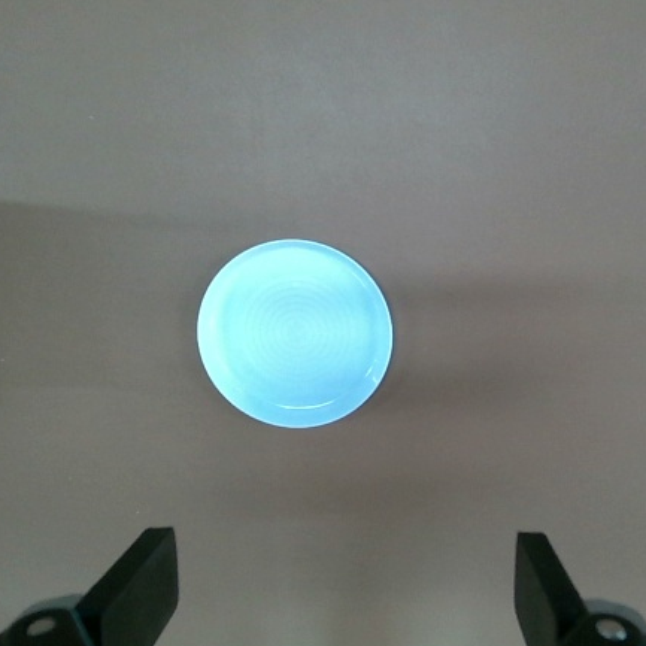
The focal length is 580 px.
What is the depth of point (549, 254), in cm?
55.4
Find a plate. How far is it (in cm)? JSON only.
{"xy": [294, 325], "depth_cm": 56.3}
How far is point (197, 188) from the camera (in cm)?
53.3
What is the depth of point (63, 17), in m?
0.497
